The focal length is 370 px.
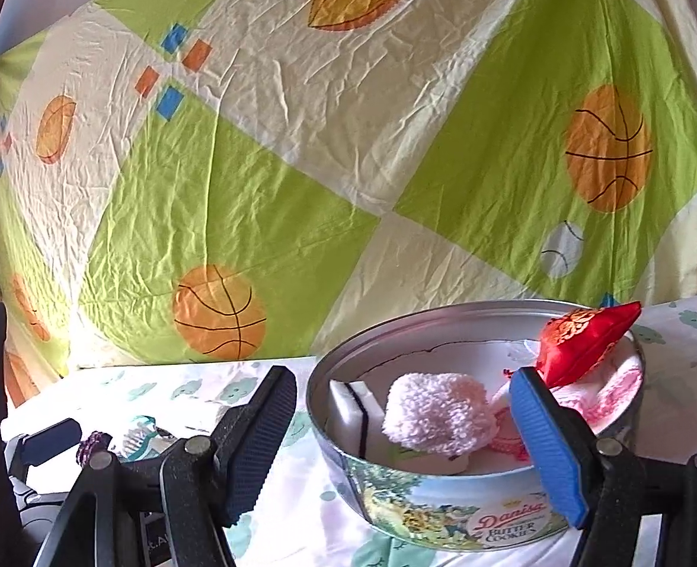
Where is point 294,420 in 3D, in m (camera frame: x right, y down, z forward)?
(-0.058, 0.139, 0.352)

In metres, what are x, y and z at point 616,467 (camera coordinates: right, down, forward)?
(0.057, 0.042, 0.056)

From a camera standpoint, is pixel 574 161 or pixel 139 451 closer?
pixel 139 451

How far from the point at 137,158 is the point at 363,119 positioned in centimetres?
32.5

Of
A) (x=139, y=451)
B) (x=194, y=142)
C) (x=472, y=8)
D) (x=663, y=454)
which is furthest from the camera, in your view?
(x=194, y=142)

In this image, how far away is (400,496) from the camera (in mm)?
164

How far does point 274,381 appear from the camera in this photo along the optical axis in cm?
10.8

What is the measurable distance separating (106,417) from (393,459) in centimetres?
41.9

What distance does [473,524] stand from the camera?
15.1cm

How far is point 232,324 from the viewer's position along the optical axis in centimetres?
49.2

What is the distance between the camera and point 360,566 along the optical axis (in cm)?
16.7

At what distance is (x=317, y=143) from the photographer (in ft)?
1.300

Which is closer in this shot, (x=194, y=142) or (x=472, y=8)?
(x=472, y=8)

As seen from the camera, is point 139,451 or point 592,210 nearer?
point 139,451

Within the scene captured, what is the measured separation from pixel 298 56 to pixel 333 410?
1.260 feet

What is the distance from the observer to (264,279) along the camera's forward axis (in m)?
0.458

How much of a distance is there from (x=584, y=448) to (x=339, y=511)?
0.204 meters

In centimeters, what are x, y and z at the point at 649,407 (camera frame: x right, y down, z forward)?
(24.6, 10.8, 21.3)

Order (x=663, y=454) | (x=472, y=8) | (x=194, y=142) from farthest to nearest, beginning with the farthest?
(x=194, y=142) > (x=472, y=8) > (x=663, y=454)

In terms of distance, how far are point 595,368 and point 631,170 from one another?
12.61 inches

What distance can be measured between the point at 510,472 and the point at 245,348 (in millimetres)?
438

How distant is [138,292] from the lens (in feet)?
1.615

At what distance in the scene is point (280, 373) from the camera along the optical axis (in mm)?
112
